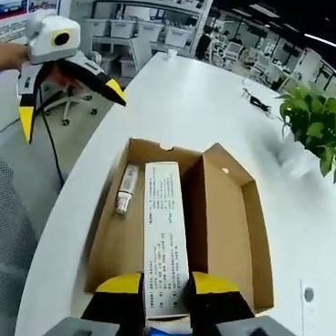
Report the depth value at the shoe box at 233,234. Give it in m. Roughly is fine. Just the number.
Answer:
0.33
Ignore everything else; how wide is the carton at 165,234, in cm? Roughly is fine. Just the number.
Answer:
3
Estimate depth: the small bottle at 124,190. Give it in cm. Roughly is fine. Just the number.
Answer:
36
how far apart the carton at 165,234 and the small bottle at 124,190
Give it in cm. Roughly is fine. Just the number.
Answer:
25
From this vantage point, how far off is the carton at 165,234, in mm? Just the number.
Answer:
125
